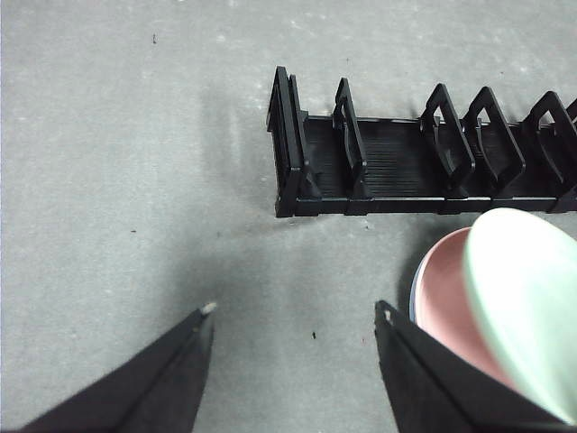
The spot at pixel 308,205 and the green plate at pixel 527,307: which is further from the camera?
the spot at pixel 308,205
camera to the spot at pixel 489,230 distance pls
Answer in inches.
13.0in
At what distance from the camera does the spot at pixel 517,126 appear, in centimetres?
49.9cm
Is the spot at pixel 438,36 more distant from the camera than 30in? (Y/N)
N
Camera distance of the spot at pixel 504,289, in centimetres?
30.9cm
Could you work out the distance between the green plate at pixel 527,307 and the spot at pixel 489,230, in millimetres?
63mm
